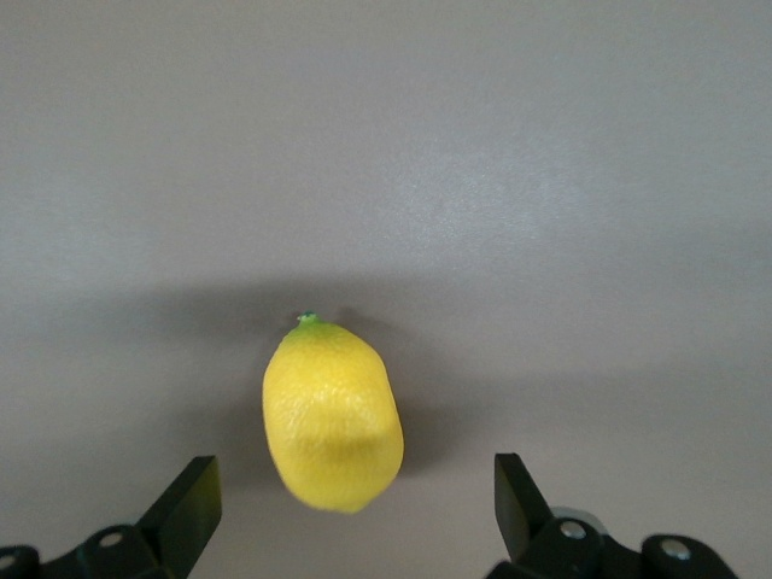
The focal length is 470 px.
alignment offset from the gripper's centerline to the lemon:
12 mm to the left, 6 mm up
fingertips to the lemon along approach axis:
30 mm
